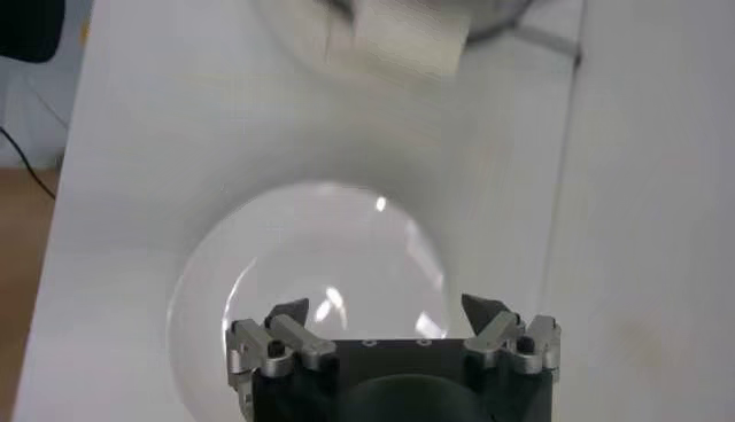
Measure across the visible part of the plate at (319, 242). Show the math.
Actual size ≈ 29.6 cm
Edges: (168, 340), (424, 236)
Size in pixels = √((424 − 168)² + (340 − 236)²) = 276 px
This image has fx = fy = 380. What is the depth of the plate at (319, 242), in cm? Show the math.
Distance = focal length × actual size / size in pixels = 380 × 29.6 / 276 = 40.8 cm
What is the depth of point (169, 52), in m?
0.372
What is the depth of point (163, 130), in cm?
37.3
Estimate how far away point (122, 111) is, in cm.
36.2
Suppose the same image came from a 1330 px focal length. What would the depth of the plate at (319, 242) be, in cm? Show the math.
Distance = focal length × actual size / size in pixels = 1330 × 29.6 / 276 = 142.6 cm
